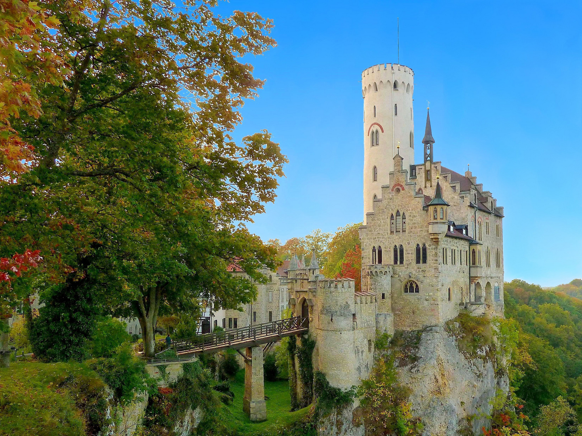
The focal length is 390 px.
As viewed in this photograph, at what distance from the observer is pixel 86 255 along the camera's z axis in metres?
14.9

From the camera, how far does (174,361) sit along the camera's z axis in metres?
21.0

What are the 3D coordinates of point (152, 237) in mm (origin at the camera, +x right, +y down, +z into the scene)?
(-5385, 777, 15172)

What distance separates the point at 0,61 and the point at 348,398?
27.4 metres

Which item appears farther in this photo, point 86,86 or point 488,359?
point 488,359

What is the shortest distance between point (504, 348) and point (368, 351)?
16.4 metres

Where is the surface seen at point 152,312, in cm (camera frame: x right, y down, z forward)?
(-781, 532, 2200)

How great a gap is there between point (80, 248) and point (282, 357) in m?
33.2

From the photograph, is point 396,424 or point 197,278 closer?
point 197,278

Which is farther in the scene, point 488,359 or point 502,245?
point 502,245

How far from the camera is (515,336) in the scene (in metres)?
38.1

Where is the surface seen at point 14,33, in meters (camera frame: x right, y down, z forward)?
(-4.00, -2.68, 5.65)

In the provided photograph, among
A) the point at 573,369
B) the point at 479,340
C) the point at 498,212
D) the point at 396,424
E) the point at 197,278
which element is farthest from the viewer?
the point at 573,369

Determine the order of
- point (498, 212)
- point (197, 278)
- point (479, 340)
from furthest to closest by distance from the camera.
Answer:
1. point (498, 212)
2. point (479, 340)
3. point (197, 278)

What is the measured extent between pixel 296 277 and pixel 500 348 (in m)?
20.4

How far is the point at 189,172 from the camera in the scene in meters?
13.0

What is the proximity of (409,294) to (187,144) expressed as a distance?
956 inches

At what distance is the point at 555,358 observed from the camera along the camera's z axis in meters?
45.1

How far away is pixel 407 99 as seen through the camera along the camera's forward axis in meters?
43.5

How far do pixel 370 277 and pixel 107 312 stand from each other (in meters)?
20.2

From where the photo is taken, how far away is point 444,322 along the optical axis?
1247 inches

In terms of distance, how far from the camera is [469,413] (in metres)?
30.7

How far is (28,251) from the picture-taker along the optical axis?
6.37 metres
